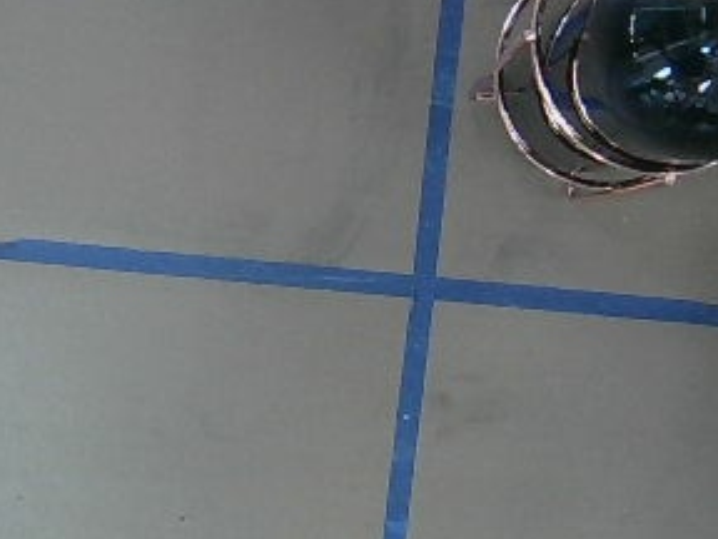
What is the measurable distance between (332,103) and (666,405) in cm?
19.2

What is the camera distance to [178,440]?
492 mm

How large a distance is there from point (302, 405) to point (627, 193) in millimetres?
163

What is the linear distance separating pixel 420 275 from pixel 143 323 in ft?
0.395

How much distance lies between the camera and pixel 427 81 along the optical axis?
0.500m

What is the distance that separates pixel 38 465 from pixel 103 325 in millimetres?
68

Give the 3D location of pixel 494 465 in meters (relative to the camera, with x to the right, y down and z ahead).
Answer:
(0.059, 0.085, 0.502)

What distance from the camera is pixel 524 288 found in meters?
0.503

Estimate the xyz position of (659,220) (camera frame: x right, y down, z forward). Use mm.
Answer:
(126, -20, 506)

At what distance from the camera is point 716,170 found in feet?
1.666

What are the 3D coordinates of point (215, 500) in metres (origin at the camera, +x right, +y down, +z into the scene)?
(-0.062, 0.100, 0.493)

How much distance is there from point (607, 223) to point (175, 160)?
185mm

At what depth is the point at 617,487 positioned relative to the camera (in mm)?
505

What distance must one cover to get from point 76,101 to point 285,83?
0.089 m

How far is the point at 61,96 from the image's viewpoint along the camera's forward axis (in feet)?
1.603

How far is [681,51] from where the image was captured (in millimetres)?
328

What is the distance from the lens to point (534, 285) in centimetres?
50.3

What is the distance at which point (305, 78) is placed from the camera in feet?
1.627
